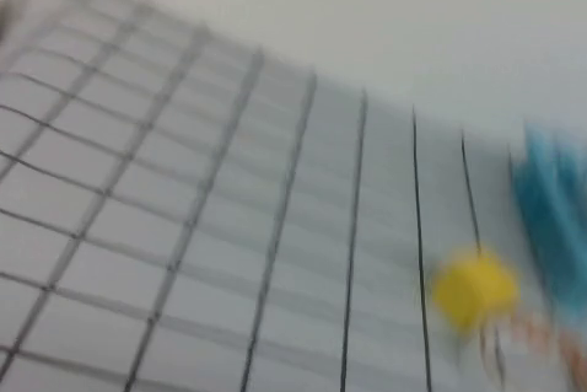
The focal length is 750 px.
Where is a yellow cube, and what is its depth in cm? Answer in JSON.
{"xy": [475, 288], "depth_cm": 42.0}
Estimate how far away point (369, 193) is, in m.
0.52
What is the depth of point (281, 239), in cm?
43.2
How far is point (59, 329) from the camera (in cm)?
31.9
